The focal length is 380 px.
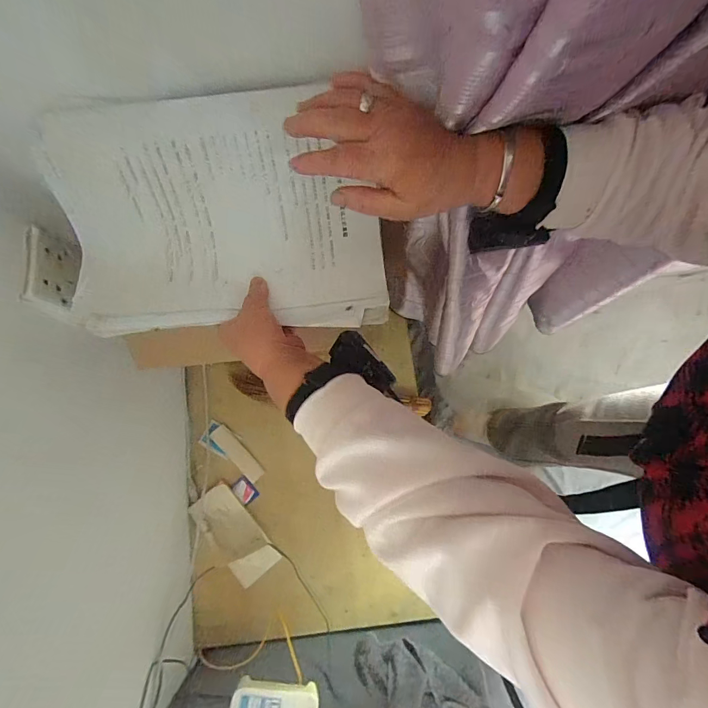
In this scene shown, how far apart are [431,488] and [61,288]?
0.43m

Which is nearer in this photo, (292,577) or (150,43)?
(150,43)

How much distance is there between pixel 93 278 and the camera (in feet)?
1.20

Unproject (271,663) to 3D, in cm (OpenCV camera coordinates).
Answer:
(-12.3, 46.1, 56.4)

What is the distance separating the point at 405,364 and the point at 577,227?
41.0 centimetres

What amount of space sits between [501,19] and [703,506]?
25.8 cm

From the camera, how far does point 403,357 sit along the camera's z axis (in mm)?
695

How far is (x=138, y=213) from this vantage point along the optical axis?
368 mm

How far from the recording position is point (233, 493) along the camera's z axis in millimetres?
640

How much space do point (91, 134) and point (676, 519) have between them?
0.51 metres

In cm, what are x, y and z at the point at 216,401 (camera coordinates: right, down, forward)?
(-24.4, 8.3, 67.2)

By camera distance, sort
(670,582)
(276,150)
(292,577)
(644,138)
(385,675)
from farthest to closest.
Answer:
1. (292,577)
2. (385,675)
3. (276,150)
4. (644,138)
5. (670,582)

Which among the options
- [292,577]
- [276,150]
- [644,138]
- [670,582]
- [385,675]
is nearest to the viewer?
[670,582]

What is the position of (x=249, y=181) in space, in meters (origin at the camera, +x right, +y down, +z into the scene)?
(-0.100, -0.165, 0.362)

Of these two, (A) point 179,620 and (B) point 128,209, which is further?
(A) point 179,620

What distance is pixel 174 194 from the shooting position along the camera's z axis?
0.36 meters

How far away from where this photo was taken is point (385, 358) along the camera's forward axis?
69.1 cm

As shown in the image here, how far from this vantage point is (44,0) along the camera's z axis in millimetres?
261

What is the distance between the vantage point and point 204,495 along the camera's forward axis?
637 millimetres

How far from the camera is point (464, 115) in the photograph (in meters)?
0.26

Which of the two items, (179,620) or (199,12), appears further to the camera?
(179,620)

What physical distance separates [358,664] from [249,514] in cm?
26.4

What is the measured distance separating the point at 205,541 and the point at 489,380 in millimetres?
675
